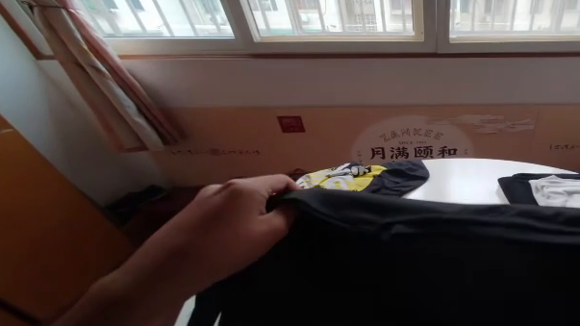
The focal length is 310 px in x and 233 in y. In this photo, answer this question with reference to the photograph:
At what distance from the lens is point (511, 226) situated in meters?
0.184

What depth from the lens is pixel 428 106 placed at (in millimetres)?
1280

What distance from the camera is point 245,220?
0.247m

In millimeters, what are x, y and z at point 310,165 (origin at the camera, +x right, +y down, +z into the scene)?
(106, 20, 1715)

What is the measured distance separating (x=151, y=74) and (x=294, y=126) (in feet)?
1.882

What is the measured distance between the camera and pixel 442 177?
4.382 feet

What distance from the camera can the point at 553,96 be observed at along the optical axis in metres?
1.043

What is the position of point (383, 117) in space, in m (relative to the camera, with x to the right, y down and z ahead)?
(0.392, -0.279, 1.373)

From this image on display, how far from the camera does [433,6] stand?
1.088 metres

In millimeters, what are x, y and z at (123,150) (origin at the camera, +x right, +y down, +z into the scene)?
(-636, -61, 1759)

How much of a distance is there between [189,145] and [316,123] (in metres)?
0.625

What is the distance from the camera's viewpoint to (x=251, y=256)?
9.80 inches

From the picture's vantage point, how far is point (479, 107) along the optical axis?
3.941ft

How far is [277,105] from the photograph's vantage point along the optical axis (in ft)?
4.966
